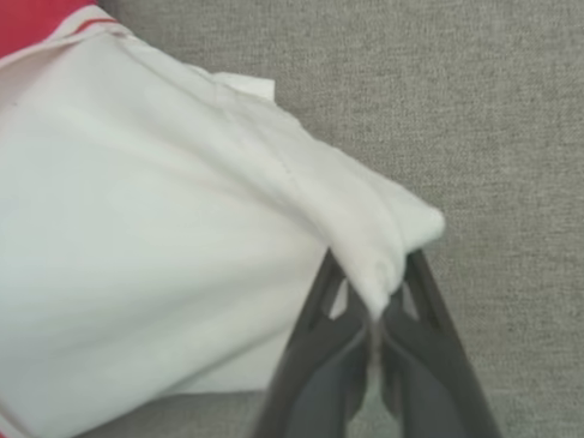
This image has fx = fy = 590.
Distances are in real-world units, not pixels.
<question>distance the point at [278, 267] and the point at [35, 367]</question>
<answer>5.7 cm.</answer>
<question>Which is closer: the point at [215, 60], the point at [70, 343]?</question>
<answer>The point at [70, 343].</answer>
<question>Camera-to-point at [314, 30] range?</question>
<answer>20.2 cm.</answer>
<question>depth of the point at [35, 367]</question>
<answer>13.0 cm.</answer>
<question>Tell me the distance from the viewpoint to the point at [519, 262].</question>
<answer>16.6 cm.</answer>
